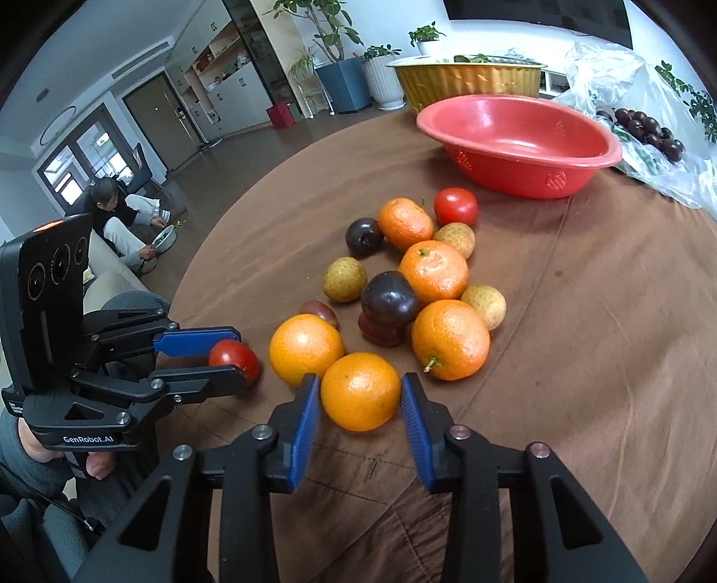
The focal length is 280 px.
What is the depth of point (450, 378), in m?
0.117
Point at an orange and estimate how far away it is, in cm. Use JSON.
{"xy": [359, 387], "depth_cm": 10.9}
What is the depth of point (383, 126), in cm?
35.8
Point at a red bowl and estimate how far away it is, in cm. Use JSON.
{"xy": [516, 144], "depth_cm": 22.9}
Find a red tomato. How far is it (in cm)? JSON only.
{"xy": [454, 205], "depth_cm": 16.7}
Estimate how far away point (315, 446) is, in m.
0.128
